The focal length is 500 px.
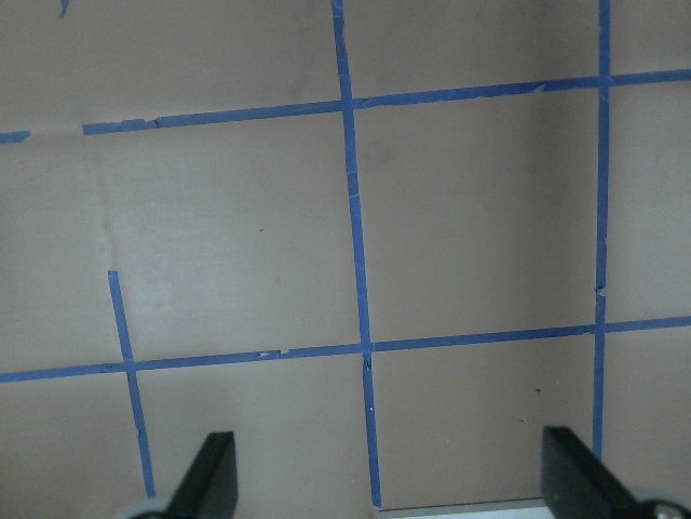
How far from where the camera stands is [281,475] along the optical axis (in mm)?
546

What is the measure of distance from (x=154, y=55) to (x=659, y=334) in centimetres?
56.2

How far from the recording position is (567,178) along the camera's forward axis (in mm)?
480

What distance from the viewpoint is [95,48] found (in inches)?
18.00

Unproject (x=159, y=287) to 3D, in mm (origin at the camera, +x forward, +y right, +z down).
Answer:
(503, -189, 27)

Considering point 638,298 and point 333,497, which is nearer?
point 638,298

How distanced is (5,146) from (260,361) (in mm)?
321

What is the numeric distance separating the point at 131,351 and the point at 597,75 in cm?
52.7

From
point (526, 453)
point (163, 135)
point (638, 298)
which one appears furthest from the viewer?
point (526, 453)

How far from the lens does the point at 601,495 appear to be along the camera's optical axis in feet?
0.36

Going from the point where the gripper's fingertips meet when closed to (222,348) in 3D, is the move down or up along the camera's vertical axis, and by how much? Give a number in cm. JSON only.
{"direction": "down", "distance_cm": 3.4}

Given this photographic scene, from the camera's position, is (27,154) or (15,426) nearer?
(27,154)

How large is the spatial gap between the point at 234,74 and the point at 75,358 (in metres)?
0.33

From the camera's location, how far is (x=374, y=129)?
1.545ft

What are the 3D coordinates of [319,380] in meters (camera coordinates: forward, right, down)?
(0.523, -0.030, 0.125)

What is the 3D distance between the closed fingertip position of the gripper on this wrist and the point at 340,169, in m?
0.35

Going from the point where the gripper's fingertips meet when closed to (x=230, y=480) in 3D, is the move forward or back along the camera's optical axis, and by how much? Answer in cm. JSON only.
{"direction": "back", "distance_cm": 2.0}

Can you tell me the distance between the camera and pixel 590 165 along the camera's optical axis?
0.48 metres

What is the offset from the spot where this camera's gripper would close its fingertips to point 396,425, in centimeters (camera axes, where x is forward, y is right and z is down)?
(37.3, 4.0, 11.8)

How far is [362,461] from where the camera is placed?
0.54m

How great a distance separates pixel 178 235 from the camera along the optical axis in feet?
1.61

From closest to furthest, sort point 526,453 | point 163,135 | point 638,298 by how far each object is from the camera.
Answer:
1. point 163,135
2. point 638,298
3. point 526,453

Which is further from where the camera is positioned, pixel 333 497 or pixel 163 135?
pixel 333 497

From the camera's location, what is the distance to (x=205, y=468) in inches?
4.87

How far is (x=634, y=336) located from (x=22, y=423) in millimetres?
649

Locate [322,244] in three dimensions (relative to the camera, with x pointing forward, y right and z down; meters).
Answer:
(0.494, -0.025, -0.014)

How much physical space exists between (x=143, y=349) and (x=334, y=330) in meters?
0.20
